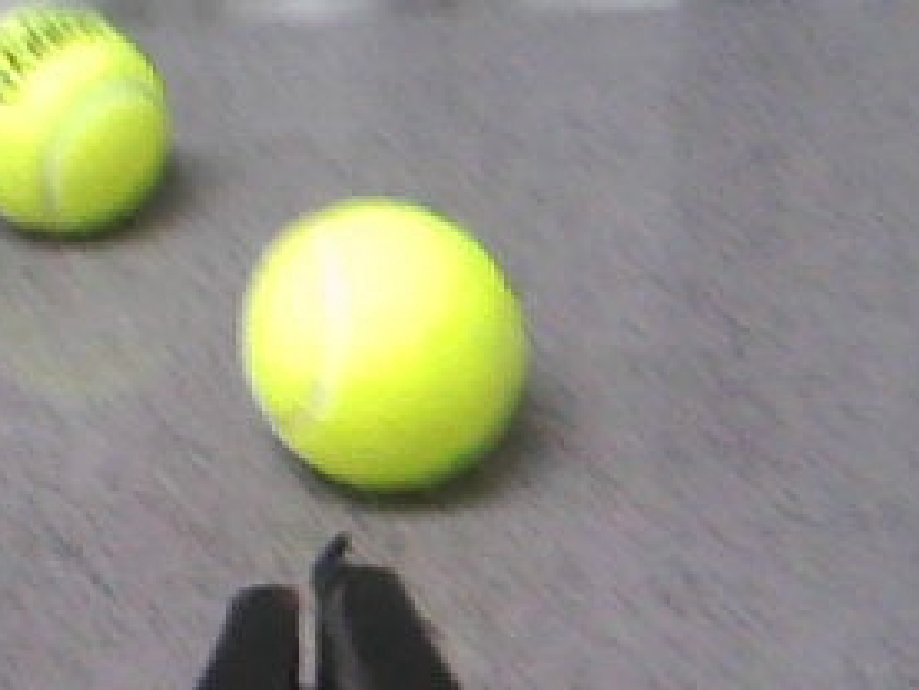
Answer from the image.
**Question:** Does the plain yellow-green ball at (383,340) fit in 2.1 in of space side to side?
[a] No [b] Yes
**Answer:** [a] No

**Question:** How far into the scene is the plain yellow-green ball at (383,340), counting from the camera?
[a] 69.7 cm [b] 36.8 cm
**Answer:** [b] 36.8 cm

